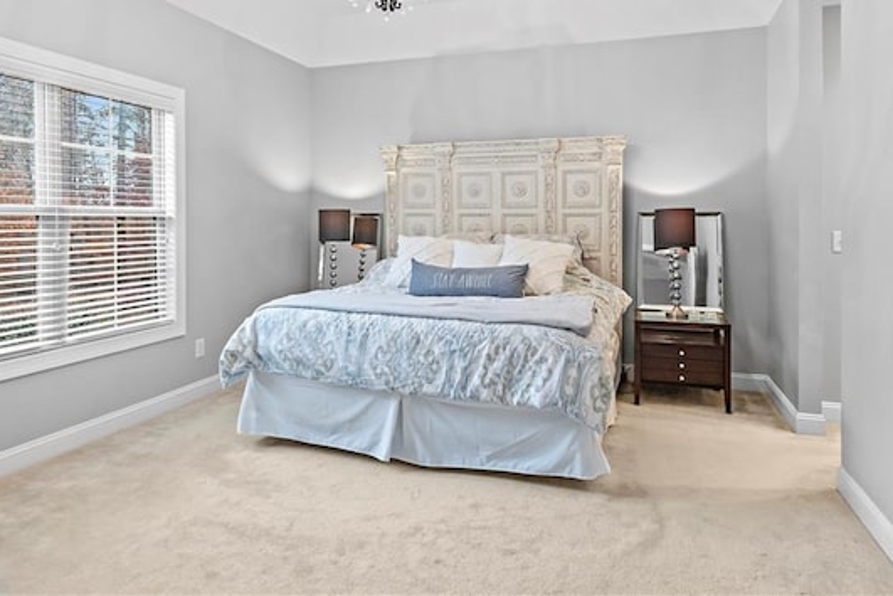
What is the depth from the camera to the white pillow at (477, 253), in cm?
434.0
